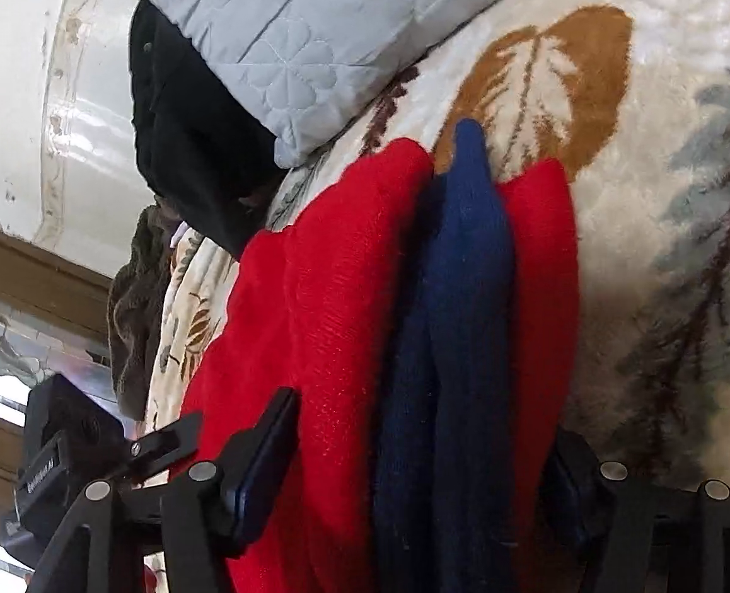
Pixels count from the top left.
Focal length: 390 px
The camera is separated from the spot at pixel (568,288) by 0.094 metres.
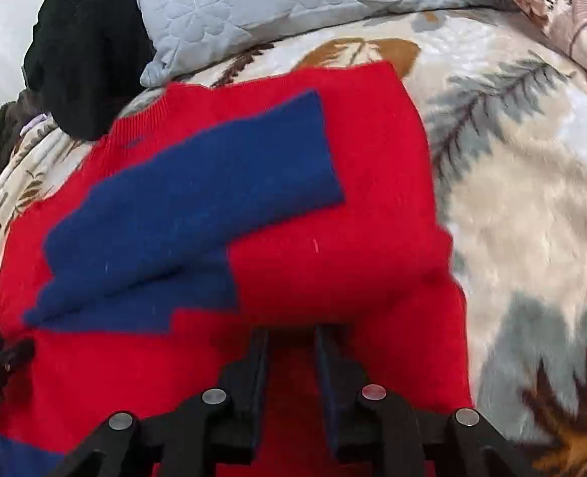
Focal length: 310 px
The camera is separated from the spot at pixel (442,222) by 0.133 metres.
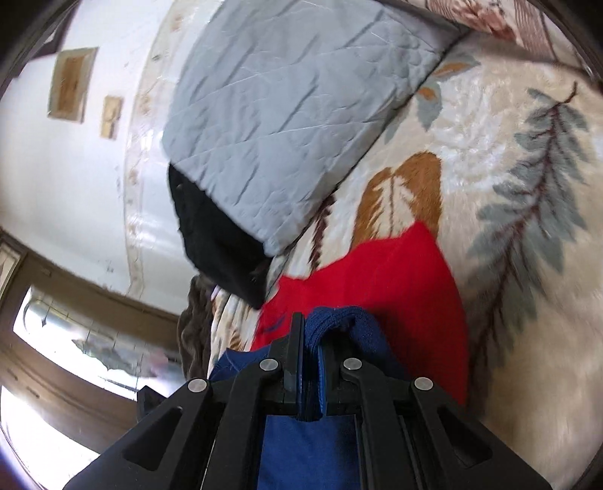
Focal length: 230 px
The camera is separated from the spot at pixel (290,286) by 0.275 metres.
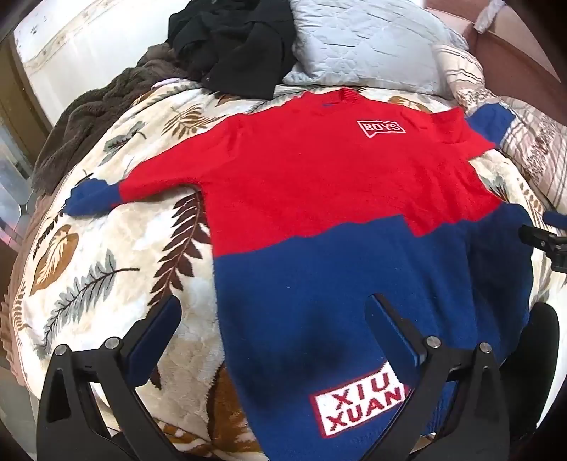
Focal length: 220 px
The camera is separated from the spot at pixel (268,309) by 0.162 metres.
